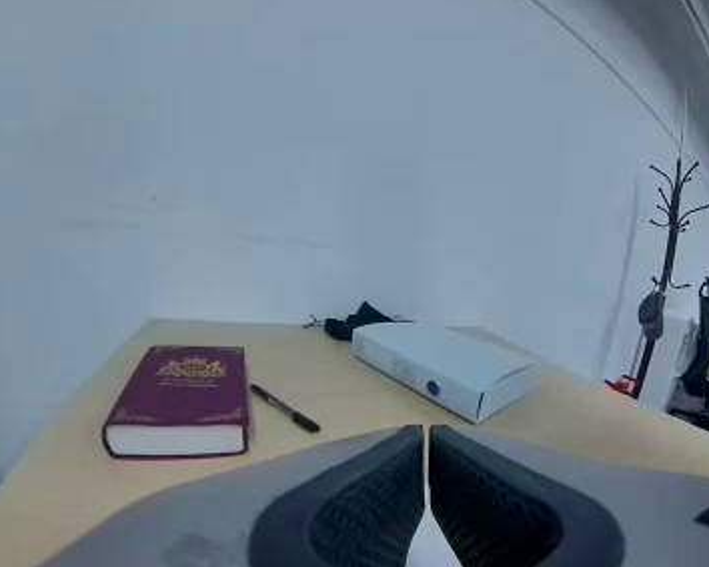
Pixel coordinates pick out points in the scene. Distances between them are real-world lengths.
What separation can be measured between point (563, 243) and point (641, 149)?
0.947 m

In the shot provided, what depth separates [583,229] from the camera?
42.34 inches

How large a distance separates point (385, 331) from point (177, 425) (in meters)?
0.432

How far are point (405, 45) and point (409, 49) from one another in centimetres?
1.6

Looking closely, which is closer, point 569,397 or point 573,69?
point 569,397

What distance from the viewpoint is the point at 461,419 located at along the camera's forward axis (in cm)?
42.3

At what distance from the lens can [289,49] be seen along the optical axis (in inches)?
25.92

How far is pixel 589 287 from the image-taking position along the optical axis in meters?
1.161

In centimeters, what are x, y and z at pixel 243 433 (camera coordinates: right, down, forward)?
(-13.2, 17.0, 32.9)

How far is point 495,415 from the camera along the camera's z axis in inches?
16.98

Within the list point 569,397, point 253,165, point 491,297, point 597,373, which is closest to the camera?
point 569,397

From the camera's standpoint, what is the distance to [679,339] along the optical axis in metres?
1.218

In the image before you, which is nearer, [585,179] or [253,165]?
[253,165]

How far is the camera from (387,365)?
0.557 m

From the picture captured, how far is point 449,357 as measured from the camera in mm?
506

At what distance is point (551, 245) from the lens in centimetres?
102.8

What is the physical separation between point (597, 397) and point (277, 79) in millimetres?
1043

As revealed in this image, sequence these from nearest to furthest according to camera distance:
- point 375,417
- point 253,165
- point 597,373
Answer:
point 375,417, point 253,165, point 597,373

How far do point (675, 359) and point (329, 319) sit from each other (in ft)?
7.013

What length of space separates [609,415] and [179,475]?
0.661m

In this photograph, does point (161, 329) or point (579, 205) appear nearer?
point (161, 329)

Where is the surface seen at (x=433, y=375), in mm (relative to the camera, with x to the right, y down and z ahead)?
(123, 149, 461)

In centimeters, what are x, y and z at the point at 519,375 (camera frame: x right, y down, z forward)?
(28.3, 16.5, 46.6)
